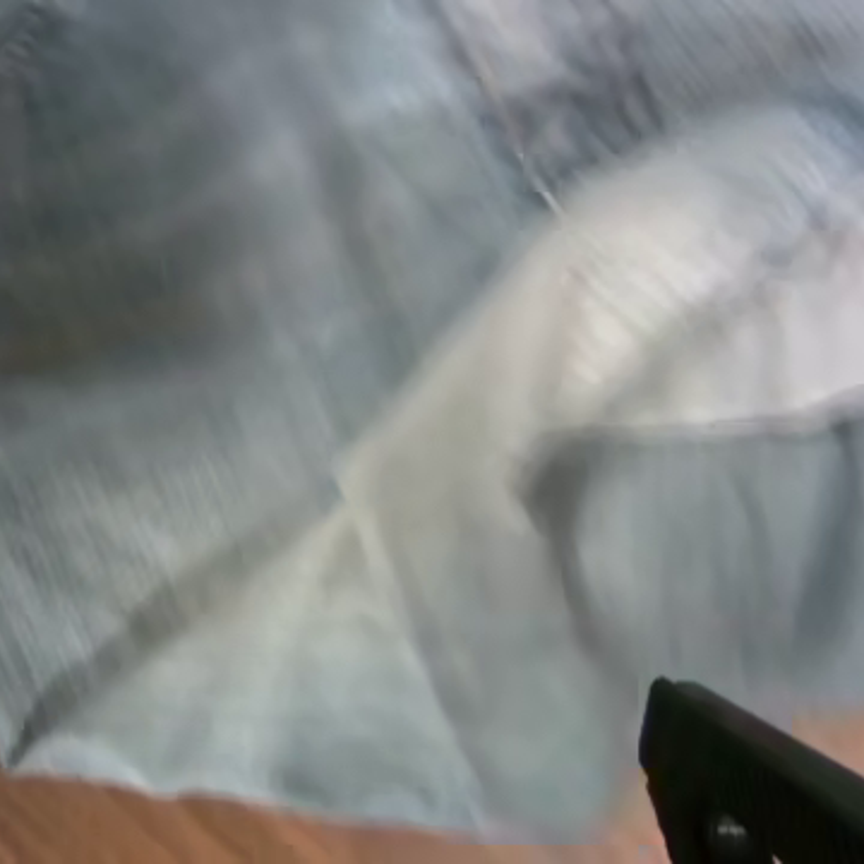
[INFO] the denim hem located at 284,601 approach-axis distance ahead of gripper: 10.1 centimeters
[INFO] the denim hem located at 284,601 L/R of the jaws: Left
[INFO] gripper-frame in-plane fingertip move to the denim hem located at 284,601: Left: 1.1 centimeters; down: 5.9 centimeters
